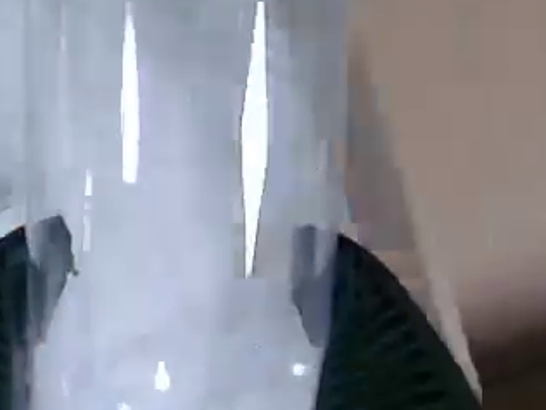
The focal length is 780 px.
Query: At what distance from the camera does point 481,40 appear? [meters]
Result: 0.227
Query: Please identify which of point 427,358 and point 541,57 is nearest the camera.
Result: point 427,358
Query: What distance separates point 495,66 from the camera? [meters]
Result: 0.229
Query: Along the viewing direction, how far away is point 427,94? [meters]
Result: 0.226
